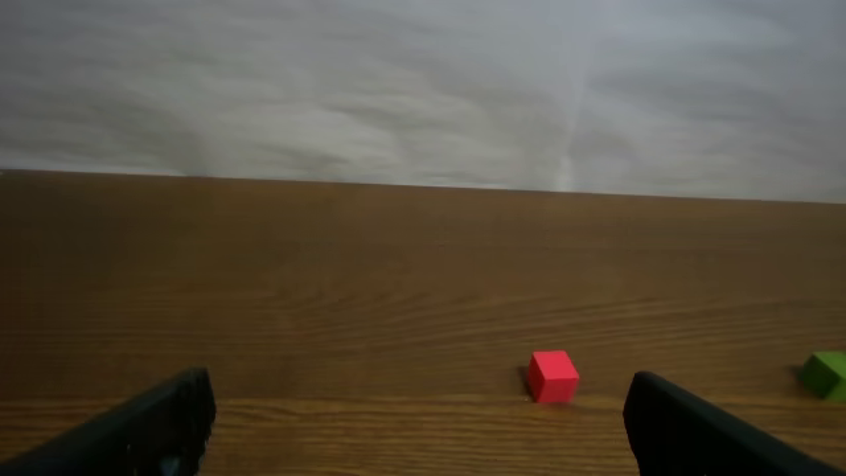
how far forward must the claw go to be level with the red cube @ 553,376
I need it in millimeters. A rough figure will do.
about 161 mm
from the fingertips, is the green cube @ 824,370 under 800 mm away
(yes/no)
yes
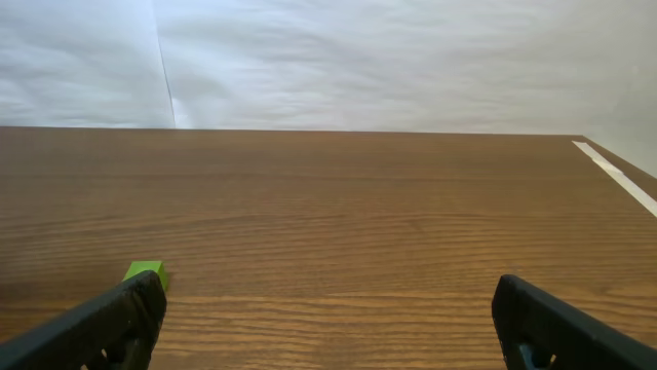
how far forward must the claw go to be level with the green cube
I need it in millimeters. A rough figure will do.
about 159 mm
